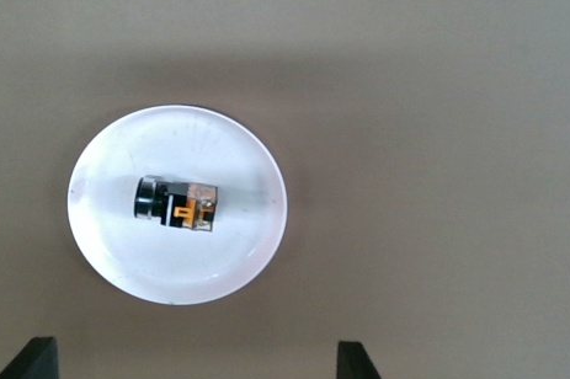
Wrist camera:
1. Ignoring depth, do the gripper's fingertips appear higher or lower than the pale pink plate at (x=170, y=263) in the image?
lower
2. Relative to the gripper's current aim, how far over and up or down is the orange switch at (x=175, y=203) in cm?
3 to the left / 1 up
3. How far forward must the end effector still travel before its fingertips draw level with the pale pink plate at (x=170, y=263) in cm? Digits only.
28
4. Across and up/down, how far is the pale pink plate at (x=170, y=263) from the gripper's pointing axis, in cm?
4 to the left / 5 down
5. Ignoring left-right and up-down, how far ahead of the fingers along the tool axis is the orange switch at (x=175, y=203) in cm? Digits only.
23
